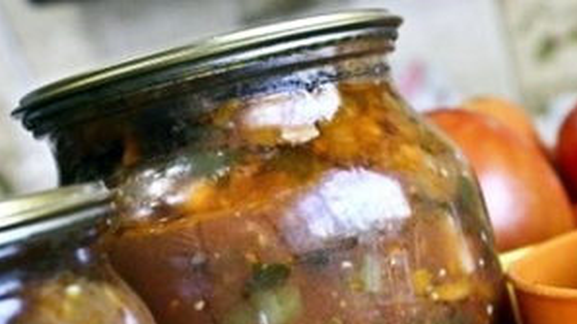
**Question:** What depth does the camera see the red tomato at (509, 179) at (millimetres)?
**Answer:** 629 millimetres

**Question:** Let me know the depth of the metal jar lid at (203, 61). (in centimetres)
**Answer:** 45.6 centimetres

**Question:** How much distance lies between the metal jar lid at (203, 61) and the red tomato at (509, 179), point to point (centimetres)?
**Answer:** 19.3 centimetres

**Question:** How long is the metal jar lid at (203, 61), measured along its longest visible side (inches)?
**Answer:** 4.0 inches

